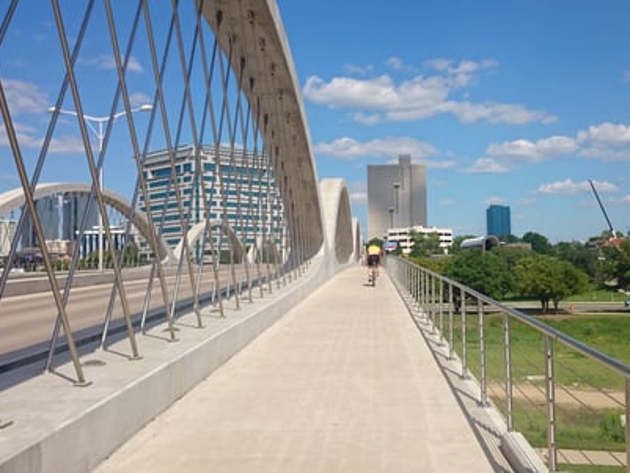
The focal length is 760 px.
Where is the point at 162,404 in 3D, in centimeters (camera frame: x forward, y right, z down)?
(619, -121, 134)

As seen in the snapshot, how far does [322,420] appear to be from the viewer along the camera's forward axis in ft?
19.3

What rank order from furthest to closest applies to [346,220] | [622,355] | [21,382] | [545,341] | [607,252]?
[607,252]
[346,220]
[622,355]
[21,382]
[545,341]

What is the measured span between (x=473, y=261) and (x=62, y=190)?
32.2 meters

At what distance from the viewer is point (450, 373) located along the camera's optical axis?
25.8 feet

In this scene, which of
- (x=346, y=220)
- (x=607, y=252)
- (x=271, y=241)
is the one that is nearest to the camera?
(x=271, y=241)

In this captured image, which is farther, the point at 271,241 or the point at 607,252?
the point at 607,252

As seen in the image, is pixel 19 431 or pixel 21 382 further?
pixel 21 382

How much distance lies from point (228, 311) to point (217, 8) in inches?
225

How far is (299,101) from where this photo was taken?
68.5 feet

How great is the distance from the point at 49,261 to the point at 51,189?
3141 cm

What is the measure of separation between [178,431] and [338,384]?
2.25 m

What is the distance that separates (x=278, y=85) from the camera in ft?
63.2

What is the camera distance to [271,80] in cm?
1869

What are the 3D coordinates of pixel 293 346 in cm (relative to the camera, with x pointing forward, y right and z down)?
(1031, -29, 148)

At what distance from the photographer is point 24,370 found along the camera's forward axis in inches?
241

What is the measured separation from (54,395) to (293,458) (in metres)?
1.59

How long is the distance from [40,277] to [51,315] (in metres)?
11.4

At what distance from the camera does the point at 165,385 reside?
628 centimetres

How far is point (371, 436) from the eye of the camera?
5.37m

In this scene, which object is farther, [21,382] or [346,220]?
[346,220]

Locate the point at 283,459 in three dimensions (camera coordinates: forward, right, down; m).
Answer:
(4.80, -0.19, 1.40)

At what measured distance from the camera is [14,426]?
13.9 ft
